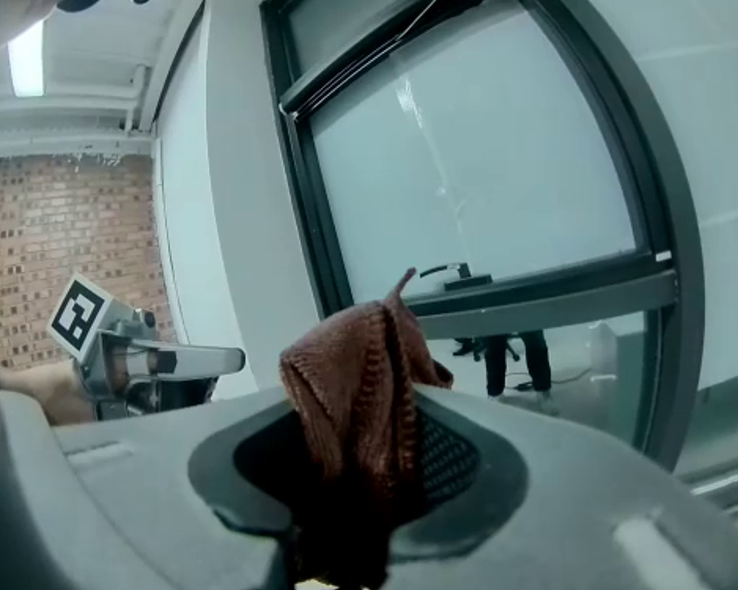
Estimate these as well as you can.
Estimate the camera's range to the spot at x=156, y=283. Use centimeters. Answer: 136.1
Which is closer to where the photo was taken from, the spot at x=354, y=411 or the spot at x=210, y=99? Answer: spot at x=354, y=411
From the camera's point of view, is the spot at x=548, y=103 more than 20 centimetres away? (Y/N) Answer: Y.
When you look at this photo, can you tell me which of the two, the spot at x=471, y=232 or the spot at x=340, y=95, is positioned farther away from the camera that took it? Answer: spot at x=340, y=95
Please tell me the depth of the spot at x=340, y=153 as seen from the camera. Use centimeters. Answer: 71.8
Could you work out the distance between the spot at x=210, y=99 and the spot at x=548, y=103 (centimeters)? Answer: 98.1
